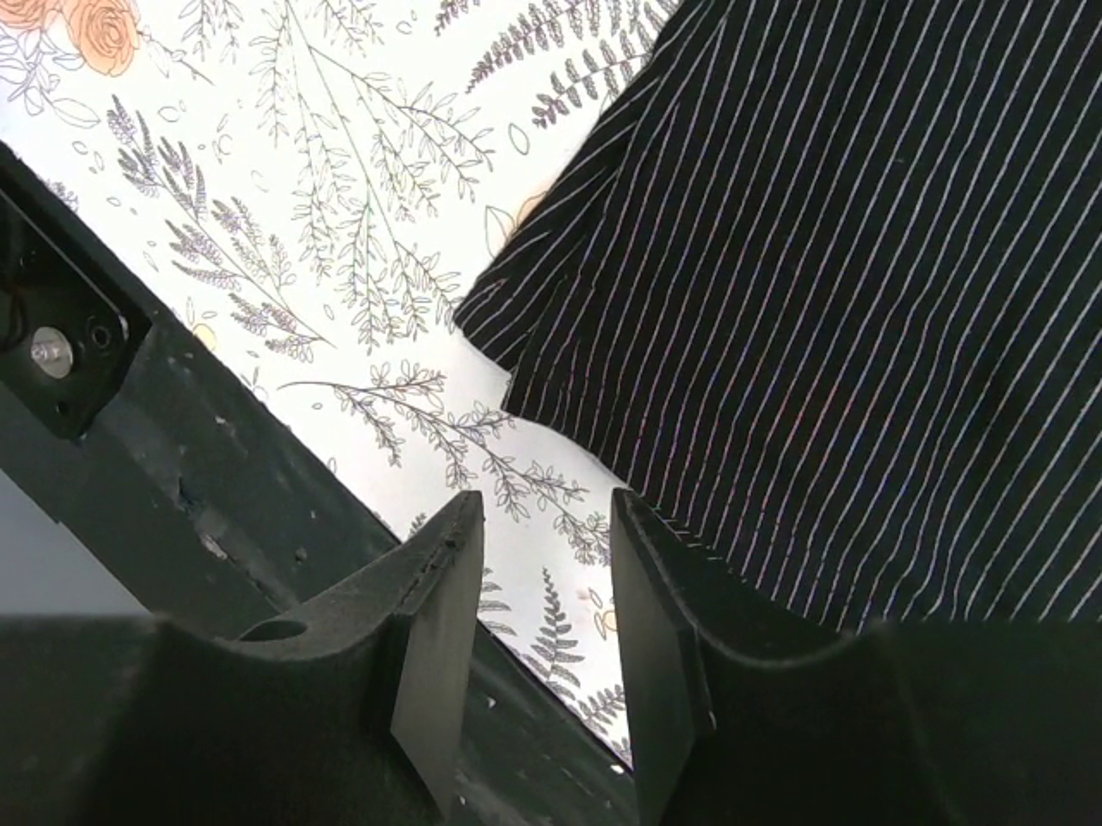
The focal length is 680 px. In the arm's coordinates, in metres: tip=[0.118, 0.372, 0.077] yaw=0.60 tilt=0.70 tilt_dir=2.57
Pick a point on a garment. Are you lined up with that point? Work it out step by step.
Garment: pixel (801, 288)
Spot straight below the gripper: (604, 444)
Error right in the picture ~ 0.050 m
Error up in the picture ~ 0.047 m
Picture right, in the arm's axes = (cos(yaw), sin(yaw)) = (cos(0.60), sin(0.60)) = (0.825, 0.565)
Picture up, in the arm's axes = (-sin(yaw), cos(yaw)) = (-0.565, 0.825)
Move = error right * picture right + error up * picture up = 0.050 * (0.825, 0.565) + 0.047 * (-0.565, 0.825) = (0.015, 0.067) m
New position = tip + move = (0.118, 0.372) + (0.015, 0.067) = (0.133, 0.439) m
Length of the move = sqrt(0.015**2 + 0.067**2) = 0.069 m
Lined up (within 0.02 m)? 0.069 >= 0.02, so no
